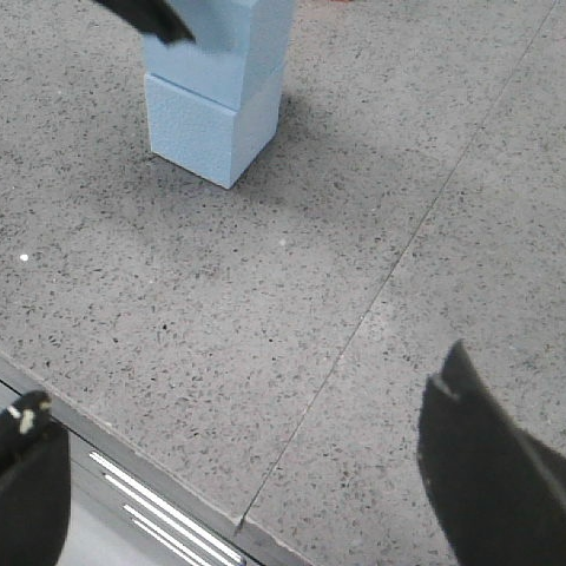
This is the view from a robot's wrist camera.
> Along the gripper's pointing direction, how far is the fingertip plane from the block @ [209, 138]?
23.9 cm
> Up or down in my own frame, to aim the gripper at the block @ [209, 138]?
up
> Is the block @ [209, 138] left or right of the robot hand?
left
